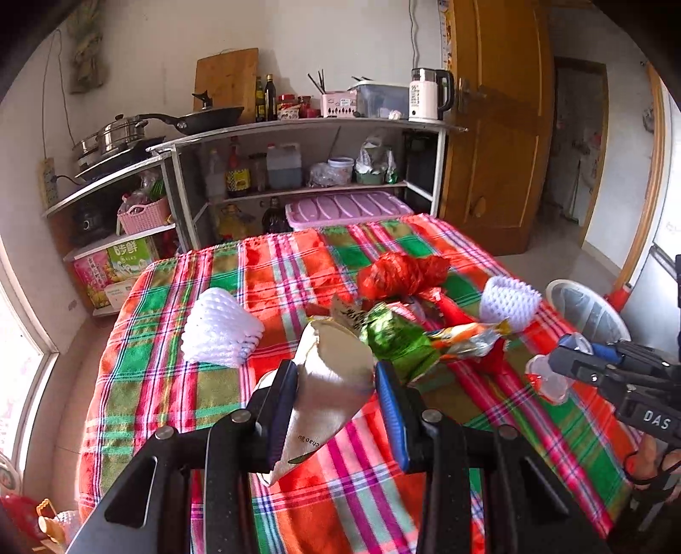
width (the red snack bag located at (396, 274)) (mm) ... 48
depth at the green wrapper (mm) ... 187
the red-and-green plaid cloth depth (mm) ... 139
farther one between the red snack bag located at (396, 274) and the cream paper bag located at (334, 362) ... red snack bag
